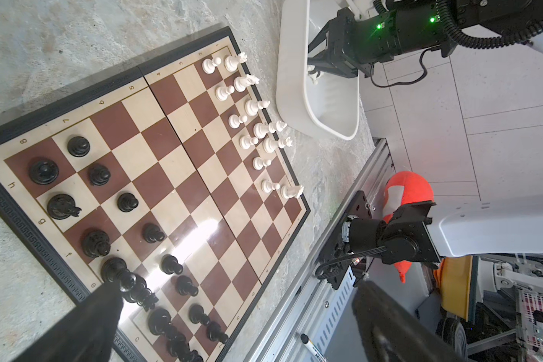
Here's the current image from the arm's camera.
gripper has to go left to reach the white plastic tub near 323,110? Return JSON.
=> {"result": false}
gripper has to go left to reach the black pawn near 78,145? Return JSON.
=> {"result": true}
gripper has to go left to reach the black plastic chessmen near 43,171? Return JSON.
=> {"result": true}
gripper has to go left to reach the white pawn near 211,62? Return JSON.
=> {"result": true}
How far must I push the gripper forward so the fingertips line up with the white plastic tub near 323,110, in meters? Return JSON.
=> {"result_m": 0.408}
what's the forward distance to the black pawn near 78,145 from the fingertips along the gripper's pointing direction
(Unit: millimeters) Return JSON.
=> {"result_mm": 126}
